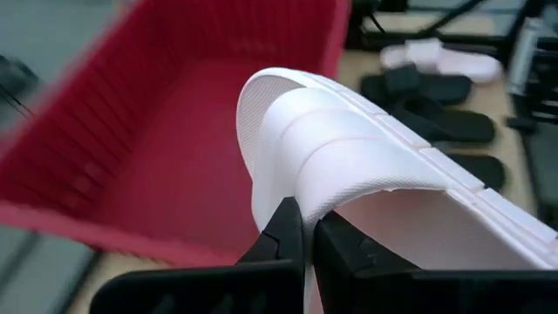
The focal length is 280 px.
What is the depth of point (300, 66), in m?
0.711
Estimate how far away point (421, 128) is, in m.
0.541
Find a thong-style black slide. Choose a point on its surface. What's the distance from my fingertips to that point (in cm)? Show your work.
Where the fingertips would meet: at (307, 209), depth ~ 11.0 cm
Thong-style black slide: at (402, 82), depth ~ 57.3 cm
Forward = object depth - fingertip depth = 57.3 - 11.0 = 46.3 cm
Right of the fingertips ~ 23.7 cm
Down from the fingertips ~ -17.7 cm
Total distance = sqrt(forward**2 + right**2 + down**2) = sqrt(46.3**2 + 23.7**2 + (-17.7)**2) = 54.9 cm
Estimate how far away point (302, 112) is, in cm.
12.7
